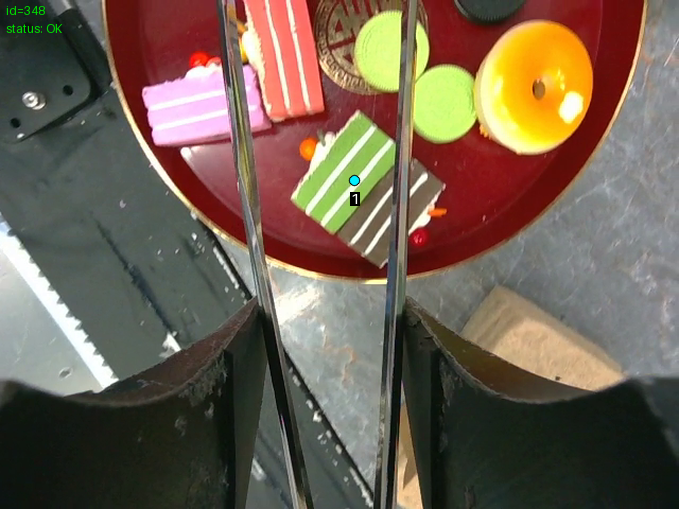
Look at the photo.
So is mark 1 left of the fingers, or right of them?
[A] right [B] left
A
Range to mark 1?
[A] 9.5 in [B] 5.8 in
A
